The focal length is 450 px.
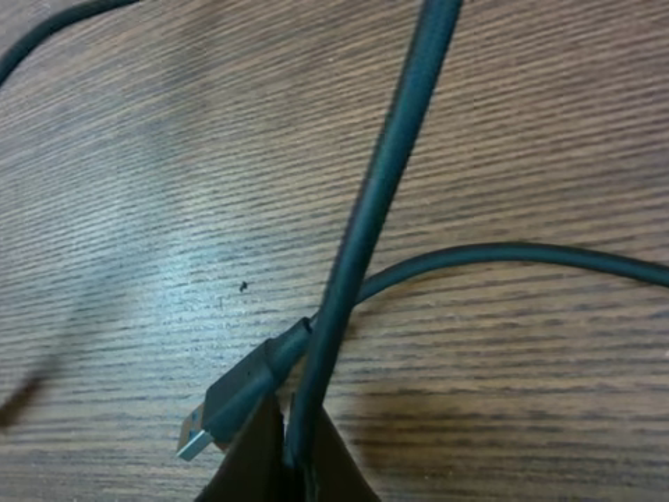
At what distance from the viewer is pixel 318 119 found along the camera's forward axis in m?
0.125

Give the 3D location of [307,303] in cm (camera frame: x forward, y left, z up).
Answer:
(11.9, 0.7, -1.4)

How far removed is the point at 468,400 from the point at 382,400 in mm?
20

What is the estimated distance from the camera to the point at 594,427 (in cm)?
9.7

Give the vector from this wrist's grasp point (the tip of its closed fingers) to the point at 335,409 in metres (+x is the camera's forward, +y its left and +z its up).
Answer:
(0.019, -0.009, -0.005)

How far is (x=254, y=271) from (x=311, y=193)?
2.7 centimetres

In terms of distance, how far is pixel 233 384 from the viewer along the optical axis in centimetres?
11.2

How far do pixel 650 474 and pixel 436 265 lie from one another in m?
0.057

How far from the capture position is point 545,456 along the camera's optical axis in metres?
0.099

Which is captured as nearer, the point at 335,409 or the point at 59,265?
the point at 335,409

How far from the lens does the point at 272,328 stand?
121mm

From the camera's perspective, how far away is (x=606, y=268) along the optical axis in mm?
99

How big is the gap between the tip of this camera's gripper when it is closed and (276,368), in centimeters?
1.6

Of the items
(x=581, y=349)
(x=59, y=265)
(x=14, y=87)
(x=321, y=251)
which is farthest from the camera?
(x=14, y=87)

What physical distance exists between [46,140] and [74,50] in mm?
35

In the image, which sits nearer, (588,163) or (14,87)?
(588,163)

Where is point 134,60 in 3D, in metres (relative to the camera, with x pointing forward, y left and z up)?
(0.150, 0.070, 0.066)

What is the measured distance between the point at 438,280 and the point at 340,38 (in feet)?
0.237

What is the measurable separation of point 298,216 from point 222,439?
61 millimetres

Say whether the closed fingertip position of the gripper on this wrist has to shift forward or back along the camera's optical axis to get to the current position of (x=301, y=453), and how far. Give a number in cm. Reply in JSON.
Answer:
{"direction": "back", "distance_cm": 2.5}

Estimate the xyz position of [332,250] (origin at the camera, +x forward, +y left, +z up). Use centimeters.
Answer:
(11.9, 0.1, 0.0)

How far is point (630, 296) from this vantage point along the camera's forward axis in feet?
0.322

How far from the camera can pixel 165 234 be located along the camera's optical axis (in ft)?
0.446

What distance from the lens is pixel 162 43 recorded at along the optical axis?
14.7 centimetres

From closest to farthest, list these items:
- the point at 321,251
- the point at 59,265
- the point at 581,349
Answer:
the point at 581,349 → the point at 321,251 → the point at 59,265

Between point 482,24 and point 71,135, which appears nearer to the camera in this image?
point 482,24

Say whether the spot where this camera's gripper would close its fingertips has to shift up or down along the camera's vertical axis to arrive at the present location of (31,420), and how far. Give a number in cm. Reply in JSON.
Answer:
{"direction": "down", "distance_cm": 2.3}
